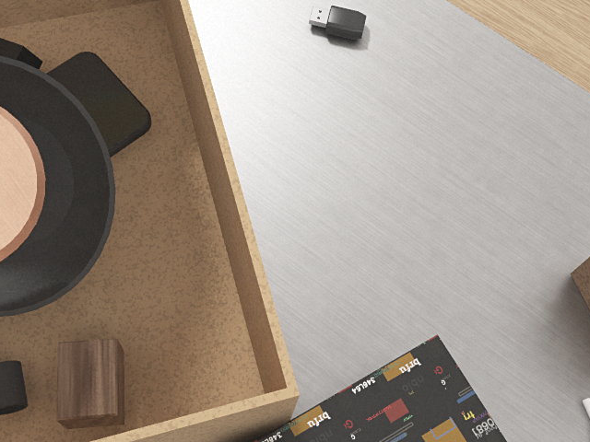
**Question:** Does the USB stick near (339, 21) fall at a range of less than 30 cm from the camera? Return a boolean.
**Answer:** False

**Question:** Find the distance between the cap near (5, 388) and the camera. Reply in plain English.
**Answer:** It's 43.0 cm away.

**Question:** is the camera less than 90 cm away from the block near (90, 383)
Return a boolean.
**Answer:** True

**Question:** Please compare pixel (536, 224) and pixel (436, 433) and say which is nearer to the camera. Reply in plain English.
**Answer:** Pixel (436, 433) is in front.

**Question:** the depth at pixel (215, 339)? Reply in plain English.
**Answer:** About 46.7 cm.

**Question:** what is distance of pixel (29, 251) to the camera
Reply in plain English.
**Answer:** Somewhere near 46.2 cm.

